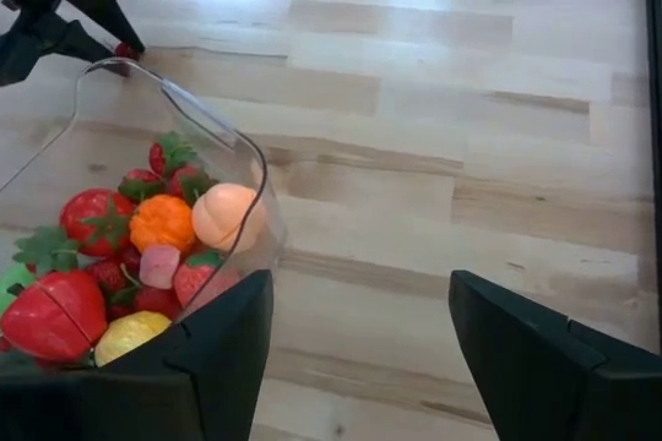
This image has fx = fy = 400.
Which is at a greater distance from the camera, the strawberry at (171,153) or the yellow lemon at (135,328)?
strawberry
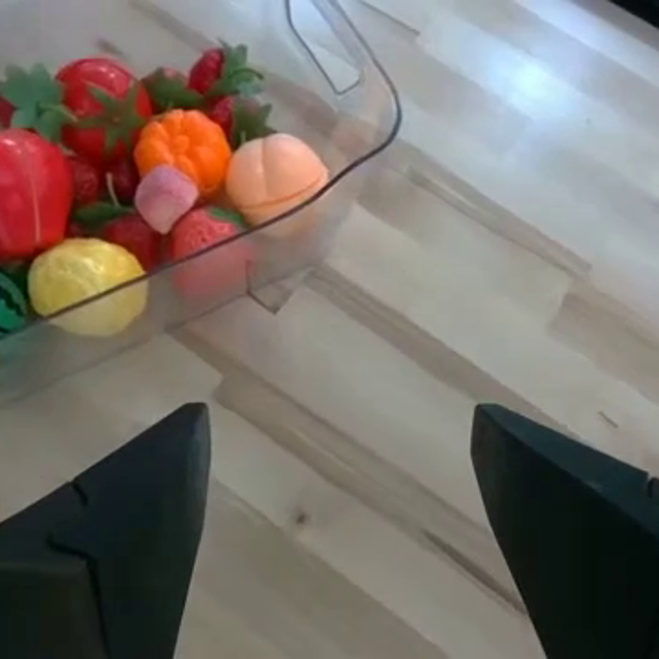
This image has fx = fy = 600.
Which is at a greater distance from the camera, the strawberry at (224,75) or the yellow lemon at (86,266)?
strawberry
